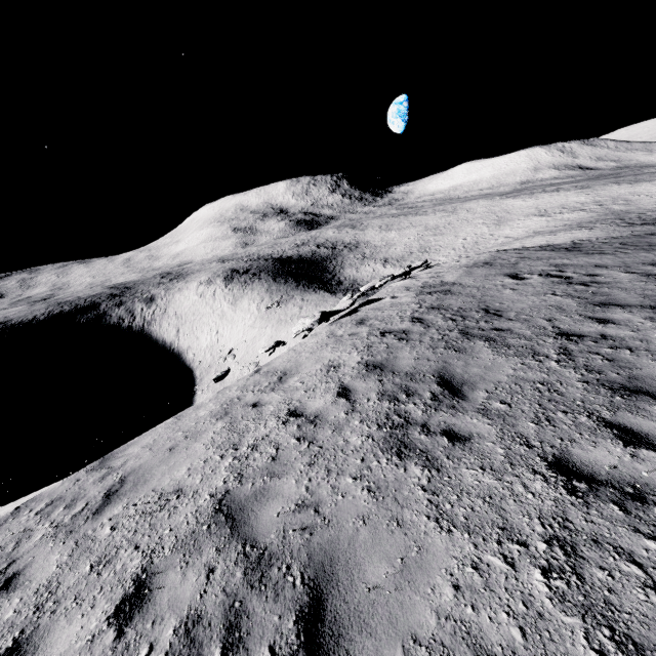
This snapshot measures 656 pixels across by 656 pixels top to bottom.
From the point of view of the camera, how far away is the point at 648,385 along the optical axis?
478cm

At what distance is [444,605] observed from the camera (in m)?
2.71

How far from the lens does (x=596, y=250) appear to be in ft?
44.5

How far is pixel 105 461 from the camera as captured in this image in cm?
635

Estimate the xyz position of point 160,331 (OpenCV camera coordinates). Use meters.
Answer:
(-36.56, 0.78, 71.56)

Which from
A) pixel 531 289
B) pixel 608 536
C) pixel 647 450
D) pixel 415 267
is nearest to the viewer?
pixel 608 536

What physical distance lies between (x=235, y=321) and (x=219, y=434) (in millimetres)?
64110

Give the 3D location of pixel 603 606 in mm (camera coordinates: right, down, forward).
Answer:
(2098, 2121, 2500)

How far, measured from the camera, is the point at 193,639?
284 cm

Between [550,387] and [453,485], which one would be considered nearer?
[453,485]

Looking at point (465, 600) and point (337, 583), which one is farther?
point (337, 583)

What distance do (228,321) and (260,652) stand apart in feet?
227

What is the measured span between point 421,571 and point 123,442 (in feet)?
182

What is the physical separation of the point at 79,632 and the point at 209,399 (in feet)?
17.5

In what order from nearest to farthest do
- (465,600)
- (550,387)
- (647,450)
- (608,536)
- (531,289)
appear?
(465,600)
(608,536)
(647,450)
(550,387)
(531,289)

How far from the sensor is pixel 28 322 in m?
70.2

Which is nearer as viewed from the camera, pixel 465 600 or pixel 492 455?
pixel 465 600

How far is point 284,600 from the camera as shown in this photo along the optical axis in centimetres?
300

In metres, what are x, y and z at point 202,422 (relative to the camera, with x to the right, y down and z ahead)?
(-2.65, 2.00, 6.93)

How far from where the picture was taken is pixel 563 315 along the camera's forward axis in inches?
306

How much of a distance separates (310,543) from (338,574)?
468 mm

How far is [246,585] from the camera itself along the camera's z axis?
10.5 feet

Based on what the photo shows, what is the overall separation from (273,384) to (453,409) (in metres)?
4.36
